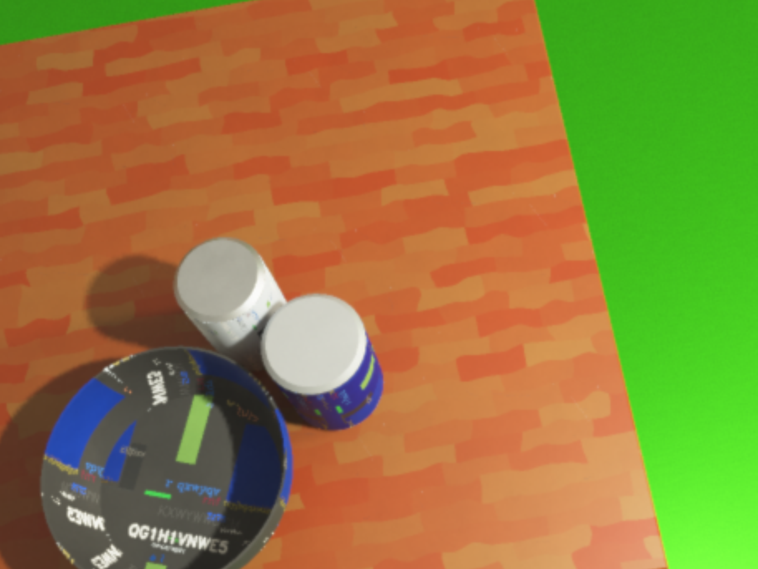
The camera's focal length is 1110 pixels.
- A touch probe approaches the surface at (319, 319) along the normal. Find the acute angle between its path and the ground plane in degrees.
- around 90 degrees
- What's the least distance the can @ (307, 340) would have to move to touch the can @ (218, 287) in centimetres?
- around 1 centimeter
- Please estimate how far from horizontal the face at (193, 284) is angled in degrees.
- around 0 degrees
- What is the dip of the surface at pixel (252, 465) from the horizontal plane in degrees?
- around 0 degrees
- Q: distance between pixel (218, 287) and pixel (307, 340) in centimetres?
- around 7 centimeters
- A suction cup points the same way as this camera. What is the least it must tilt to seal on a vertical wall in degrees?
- around 67 degrees
